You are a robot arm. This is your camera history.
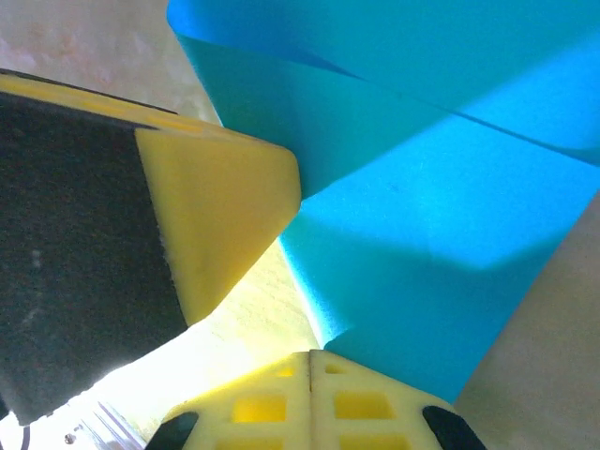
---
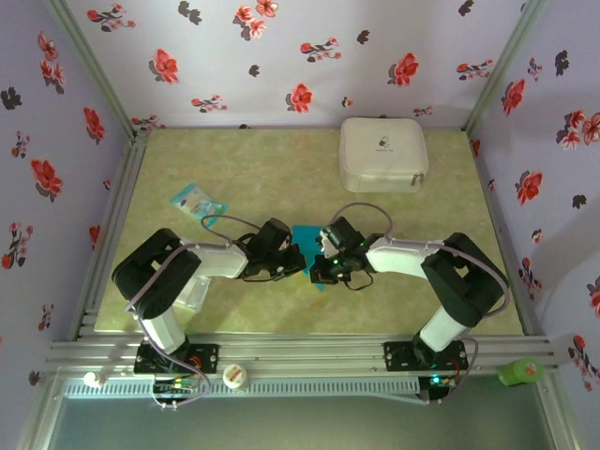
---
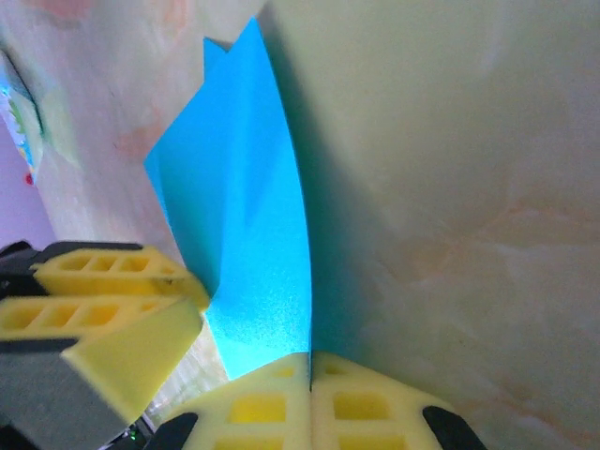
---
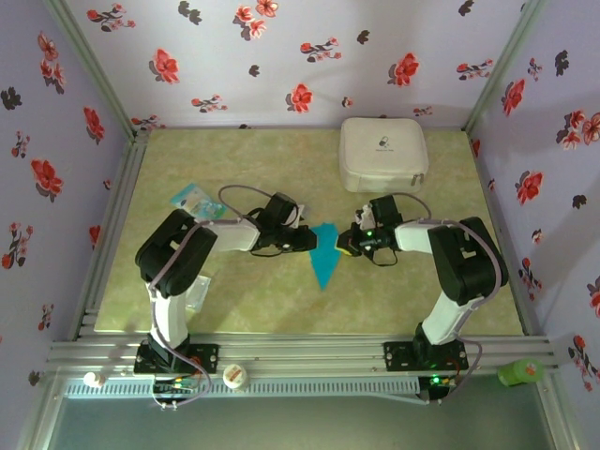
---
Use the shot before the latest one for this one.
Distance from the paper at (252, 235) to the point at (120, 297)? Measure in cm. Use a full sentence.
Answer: The paper at (252, 235) lies at a distance from the point at (120, 297) of about 5.4 cm.
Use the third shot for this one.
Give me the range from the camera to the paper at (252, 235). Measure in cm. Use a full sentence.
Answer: The distance from the camera to the paper at (252, 235) comes out to 10.7 cm.
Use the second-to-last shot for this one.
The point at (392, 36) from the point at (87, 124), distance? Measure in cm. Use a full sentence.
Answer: The point at (87, 124) lies at a distance from the point at (392, 36) of about 21.9 cm.
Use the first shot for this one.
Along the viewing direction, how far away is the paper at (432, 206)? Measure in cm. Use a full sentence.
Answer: The paper at (432, 206) appears at a camera distance of 7.1 cm.
